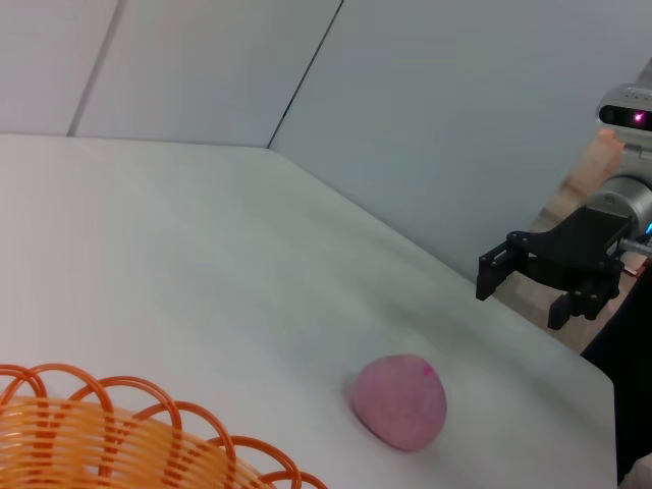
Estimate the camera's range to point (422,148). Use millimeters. 833 millimeters
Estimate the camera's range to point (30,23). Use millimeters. 473 millimeters
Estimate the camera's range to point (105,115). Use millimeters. 598 millimeters
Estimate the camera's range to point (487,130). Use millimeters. 796 millimeters
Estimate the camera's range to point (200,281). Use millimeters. 463 millimeters
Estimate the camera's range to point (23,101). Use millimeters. 512 millimeters
